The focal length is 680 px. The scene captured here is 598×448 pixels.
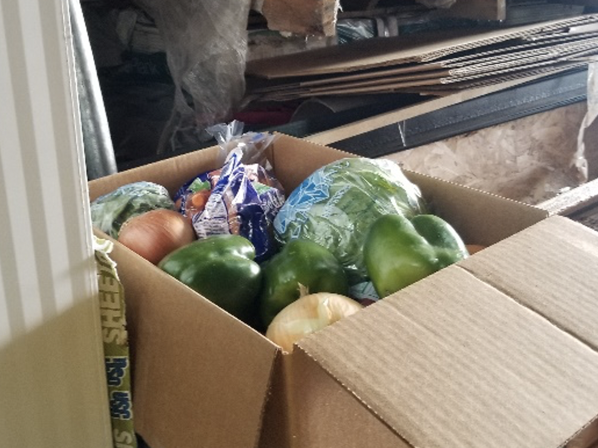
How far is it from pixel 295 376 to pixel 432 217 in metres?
0.31

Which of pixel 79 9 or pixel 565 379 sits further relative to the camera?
pixel 79 9

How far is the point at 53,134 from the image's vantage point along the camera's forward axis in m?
0.56

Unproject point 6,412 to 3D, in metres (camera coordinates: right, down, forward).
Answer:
(-0.27, 0.17, 0.62)

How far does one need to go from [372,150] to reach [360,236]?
742 mm

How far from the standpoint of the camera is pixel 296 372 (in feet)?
1.88

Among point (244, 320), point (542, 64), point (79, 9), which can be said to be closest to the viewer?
point (244, 320)

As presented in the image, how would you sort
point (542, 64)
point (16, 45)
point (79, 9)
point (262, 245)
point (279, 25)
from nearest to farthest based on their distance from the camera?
point (16, 45)
point (262, 245)
point (79, 9)
point (279, 25)
point (542, 64)

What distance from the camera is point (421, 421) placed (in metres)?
0.50

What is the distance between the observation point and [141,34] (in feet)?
5.52

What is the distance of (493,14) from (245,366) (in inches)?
53.2

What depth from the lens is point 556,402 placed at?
522mm

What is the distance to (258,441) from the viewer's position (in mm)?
589

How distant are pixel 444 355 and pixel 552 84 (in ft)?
5.01

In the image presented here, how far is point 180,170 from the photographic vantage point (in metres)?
1.08

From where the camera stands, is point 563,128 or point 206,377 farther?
point 563,128

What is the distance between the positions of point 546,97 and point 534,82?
8 centimetres

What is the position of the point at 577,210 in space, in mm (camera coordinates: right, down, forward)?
(563, -28, 1387)

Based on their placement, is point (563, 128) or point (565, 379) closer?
point (565, 379)

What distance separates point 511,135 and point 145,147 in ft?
3.23

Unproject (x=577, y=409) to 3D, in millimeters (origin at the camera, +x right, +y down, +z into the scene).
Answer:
(209, 139, 515)

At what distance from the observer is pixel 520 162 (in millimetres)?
1952

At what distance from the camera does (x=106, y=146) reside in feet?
3.77
